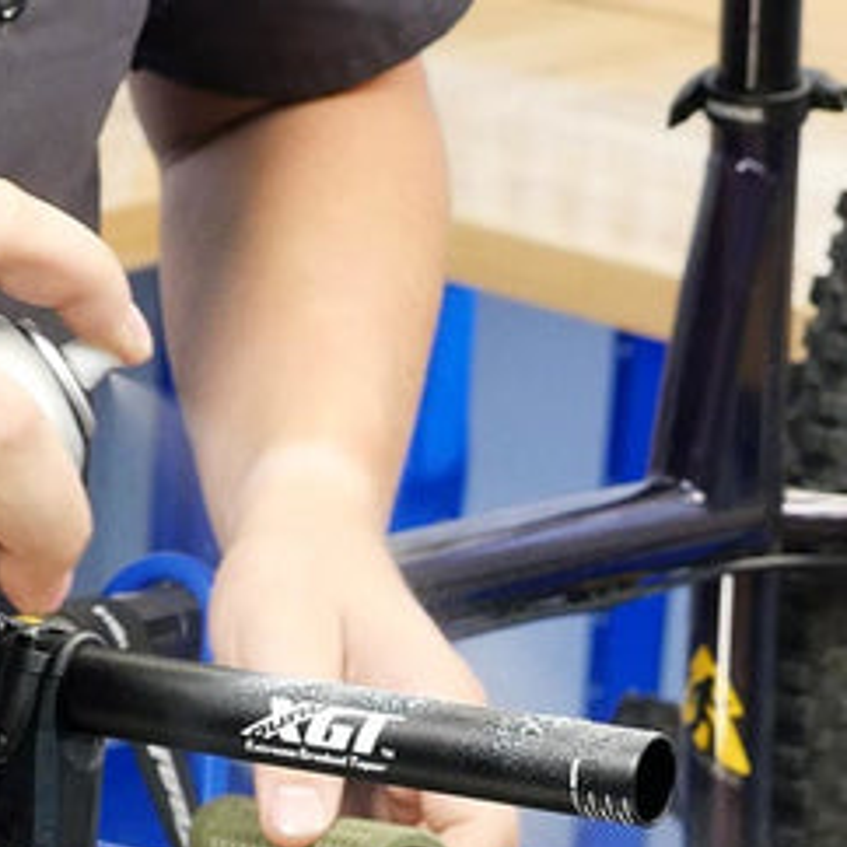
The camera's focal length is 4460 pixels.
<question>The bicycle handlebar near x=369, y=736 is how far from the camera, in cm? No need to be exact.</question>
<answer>112 cm</answer>
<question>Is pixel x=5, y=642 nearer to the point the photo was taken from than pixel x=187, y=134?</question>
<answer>Yep</answer>
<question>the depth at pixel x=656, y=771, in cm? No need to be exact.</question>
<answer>109 cm</answer>
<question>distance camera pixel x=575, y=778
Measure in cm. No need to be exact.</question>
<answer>109 cm</answer>
